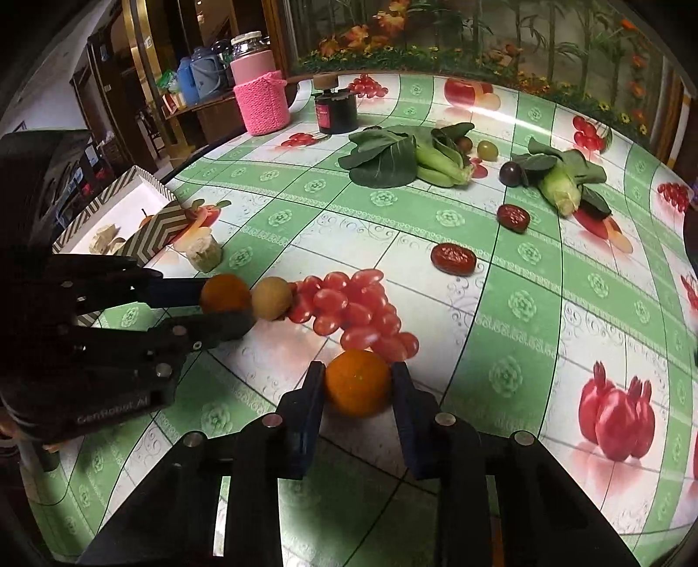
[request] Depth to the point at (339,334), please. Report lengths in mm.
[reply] Estimated at 145 mm.
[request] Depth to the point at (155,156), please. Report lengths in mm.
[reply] Estimated at 2873 mm.
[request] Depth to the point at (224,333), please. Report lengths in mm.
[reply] Estimated at 133 mm.
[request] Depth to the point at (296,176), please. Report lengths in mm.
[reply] Estimated at 249 mm.
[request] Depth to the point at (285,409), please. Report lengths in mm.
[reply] Estimated at 83 mm.
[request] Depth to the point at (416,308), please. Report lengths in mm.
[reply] Estimated at 149 mm.
